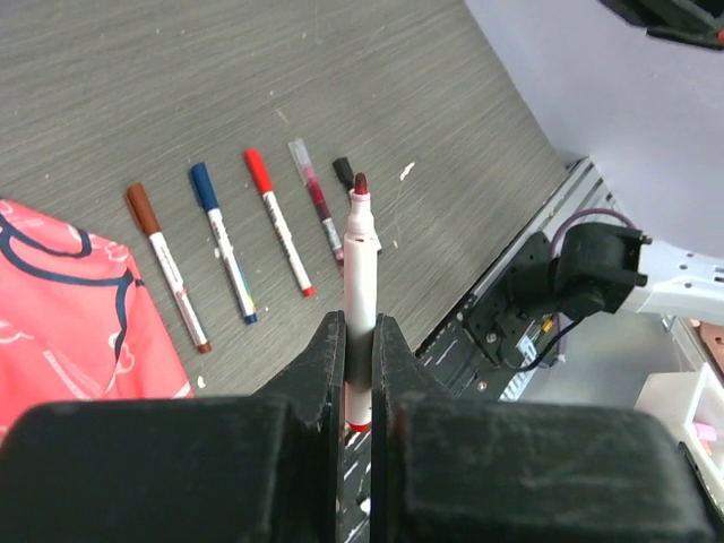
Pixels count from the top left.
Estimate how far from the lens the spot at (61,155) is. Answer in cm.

32.5 cm

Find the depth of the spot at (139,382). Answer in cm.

29.8 cm

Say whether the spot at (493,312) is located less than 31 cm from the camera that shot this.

nope

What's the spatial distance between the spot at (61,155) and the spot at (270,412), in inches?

14.7 in

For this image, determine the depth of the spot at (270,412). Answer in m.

0.038 m

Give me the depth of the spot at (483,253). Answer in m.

0.538 m

